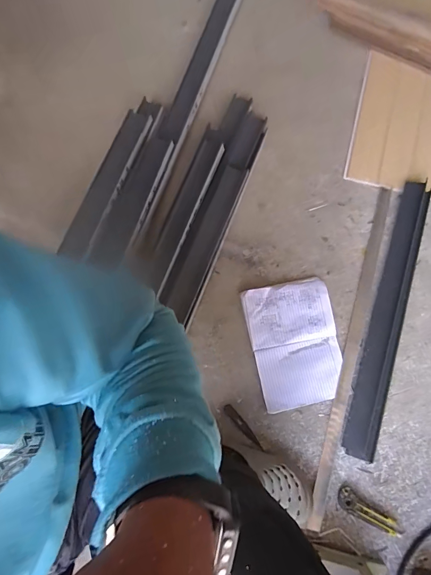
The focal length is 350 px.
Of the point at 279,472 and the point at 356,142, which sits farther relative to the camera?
the point at 356,142

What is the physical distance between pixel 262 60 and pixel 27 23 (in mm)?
784

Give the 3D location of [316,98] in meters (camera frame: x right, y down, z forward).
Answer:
(0.282, -0.514, 0.994)

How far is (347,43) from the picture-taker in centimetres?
100.6

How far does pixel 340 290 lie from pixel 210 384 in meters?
0.385

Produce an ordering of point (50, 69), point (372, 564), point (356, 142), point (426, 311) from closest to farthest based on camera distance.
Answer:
point (372, 564)
point (426, 311)
point (356, 142)
point (50, 69)

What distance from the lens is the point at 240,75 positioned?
1.003m

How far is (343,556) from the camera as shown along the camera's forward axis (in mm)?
632

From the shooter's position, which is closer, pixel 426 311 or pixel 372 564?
pixel 372 564

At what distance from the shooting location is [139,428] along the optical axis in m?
0.203

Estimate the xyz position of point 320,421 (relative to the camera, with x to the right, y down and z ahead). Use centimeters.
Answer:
(23.8, 30.2, 75.0)

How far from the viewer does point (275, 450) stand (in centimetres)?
73.8

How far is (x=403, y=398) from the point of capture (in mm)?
751

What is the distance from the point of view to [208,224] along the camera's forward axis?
85.7cm

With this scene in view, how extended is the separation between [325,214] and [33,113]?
0.822 metres

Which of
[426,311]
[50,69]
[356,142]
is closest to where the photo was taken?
[426,311]

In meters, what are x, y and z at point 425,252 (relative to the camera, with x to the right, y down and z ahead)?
(0.532, -0.086, 0.857)

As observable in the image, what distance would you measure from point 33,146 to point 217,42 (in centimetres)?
57.2

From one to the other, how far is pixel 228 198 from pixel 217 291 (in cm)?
22.8

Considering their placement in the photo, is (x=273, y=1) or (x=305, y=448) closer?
(x=305, y=448)

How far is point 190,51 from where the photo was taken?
3.377 ft

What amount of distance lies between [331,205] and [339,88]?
1.160 feet

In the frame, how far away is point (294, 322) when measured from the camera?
0.801 meters
